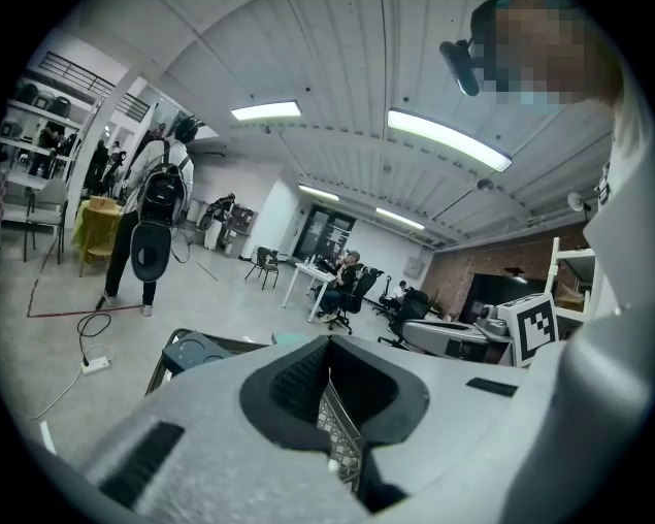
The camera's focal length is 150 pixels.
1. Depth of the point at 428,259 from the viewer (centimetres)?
About 426.4 cm
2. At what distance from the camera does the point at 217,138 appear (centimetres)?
About 278.8 cm
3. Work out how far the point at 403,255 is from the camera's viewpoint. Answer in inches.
About 172.7 in
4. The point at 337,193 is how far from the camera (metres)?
About 4.094 m
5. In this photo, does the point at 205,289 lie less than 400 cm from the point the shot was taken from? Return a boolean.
True
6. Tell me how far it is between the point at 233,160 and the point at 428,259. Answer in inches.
About 267.8 in
